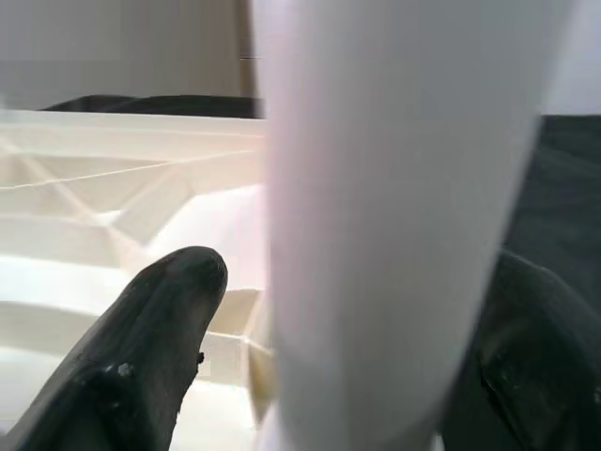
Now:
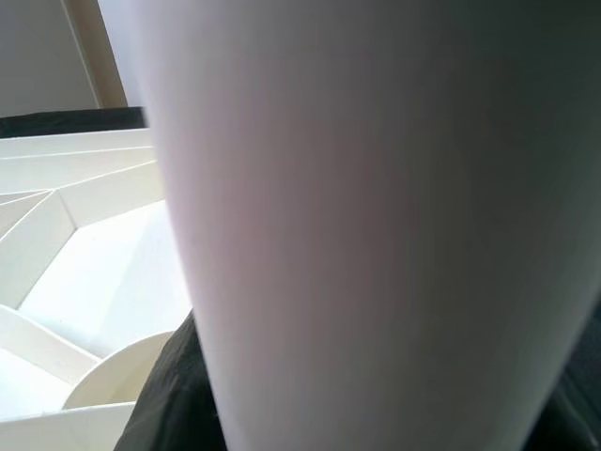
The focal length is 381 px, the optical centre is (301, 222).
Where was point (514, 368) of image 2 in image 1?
out of view
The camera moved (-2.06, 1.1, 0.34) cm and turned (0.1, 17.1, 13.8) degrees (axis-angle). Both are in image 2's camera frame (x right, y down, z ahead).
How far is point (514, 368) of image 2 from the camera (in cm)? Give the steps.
Same point in image 1: out of view, so can't triangulate
Depth by eye ~ 6.0 cm
